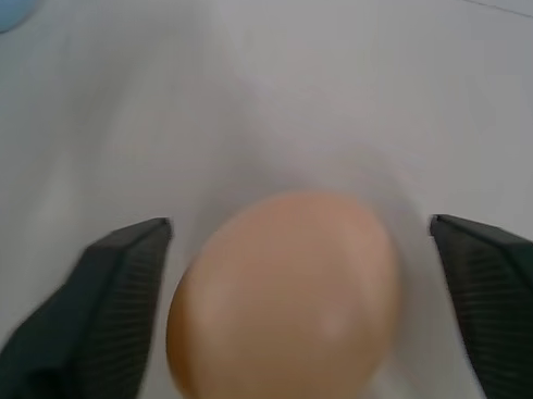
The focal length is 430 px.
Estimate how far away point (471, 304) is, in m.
0.08
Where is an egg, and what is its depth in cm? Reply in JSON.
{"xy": [285, 310], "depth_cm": 7.5}
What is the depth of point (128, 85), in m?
0.16
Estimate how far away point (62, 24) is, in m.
0.17
